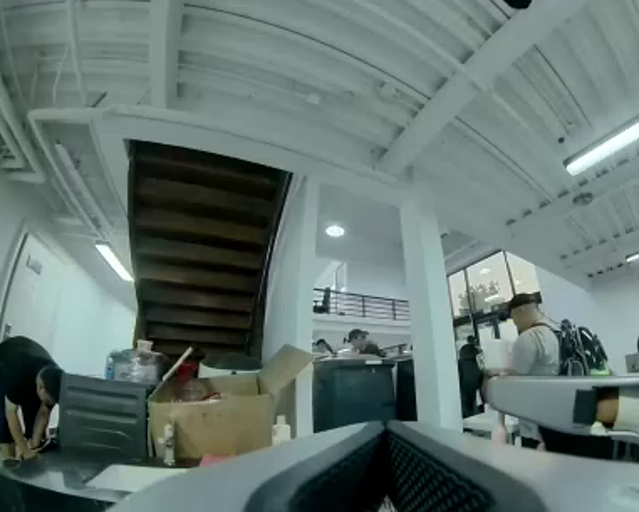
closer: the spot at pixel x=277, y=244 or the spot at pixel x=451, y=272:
spot at pixel x=277, y=244
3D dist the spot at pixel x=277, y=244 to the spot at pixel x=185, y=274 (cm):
96
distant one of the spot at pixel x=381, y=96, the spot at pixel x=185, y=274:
spot at pixel x=185, y=274
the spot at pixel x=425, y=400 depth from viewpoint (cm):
138
